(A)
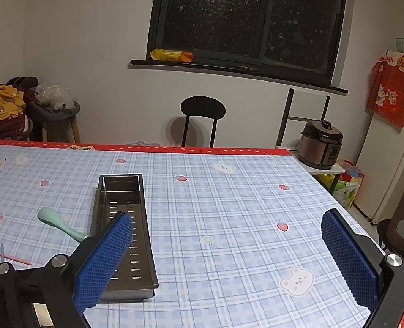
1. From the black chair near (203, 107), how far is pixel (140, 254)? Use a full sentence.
A string stretched from the black chair near (203, 107) to pixel (140, 254) would measure 39.0 inches.
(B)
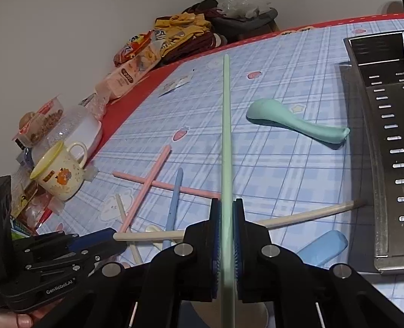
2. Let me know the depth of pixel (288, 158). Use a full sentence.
The camera is separated from pixel (288, 158) by 8.3 inches.
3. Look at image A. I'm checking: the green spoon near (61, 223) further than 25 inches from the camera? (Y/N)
N.
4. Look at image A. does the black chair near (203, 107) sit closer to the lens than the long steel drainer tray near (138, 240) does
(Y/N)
N.
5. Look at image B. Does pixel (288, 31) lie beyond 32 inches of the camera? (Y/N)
N.
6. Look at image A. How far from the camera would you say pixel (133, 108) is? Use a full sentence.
The distance between the lens and pixel (133, 108) is 53.4 inches.
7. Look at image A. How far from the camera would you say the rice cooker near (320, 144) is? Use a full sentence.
Seen from the camera, the rice cooker near (320, 144) lies at a depth of 50.5 inches.
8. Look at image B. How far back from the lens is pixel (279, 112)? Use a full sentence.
Pixel (279, 112) is at a depth of 9.5 inches.
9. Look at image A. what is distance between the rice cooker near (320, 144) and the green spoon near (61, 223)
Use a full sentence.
The green spoon near (61, 223) lies at a distance from the rice cooker near (320, 144) of about 53.2 inches.
